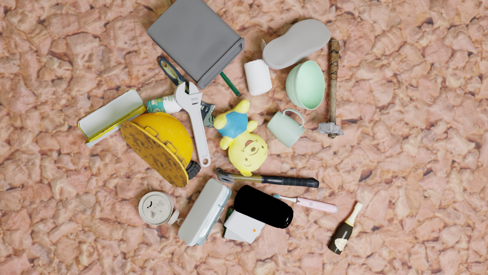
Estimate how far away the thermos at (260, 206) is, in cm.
109.8
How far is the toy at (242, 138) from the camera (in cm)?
109.4
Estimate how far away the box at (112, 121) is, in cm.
106.6
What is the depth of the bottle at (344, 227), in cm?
117.2
